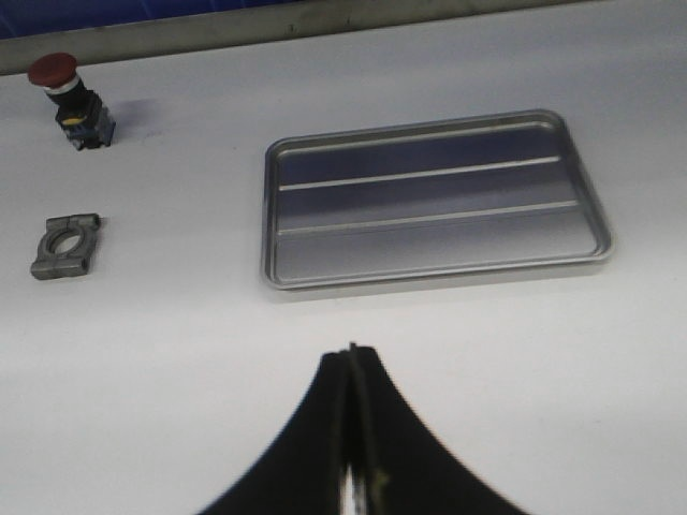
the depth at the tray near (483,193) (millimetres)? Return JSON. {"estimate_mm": 394}
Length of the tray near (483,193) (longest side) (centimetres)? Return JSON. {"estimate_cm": 23.8}
